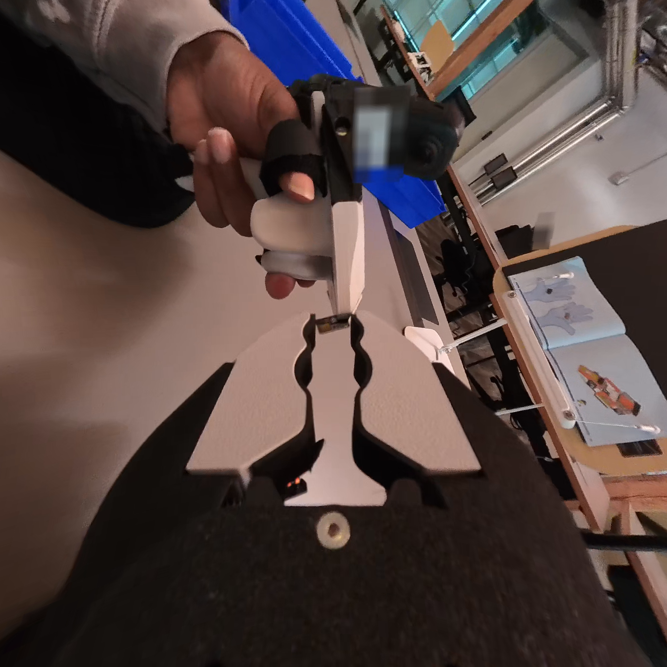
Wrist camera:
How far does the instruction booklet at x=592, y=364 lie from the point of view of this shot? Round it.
roughly 0.39 m

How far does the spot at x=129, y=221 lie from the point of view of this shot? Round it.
roughly 0.22 m

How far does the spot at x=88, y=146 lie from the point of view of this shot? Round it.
roughly 0.21 m

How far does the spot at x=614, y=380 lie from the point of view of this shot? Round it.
roughly 0.38 m

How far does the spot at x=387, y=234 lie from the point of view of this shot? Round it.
roughly 0.65 m

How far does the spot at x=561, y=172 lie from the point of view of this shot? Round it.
roughly 4.03 m

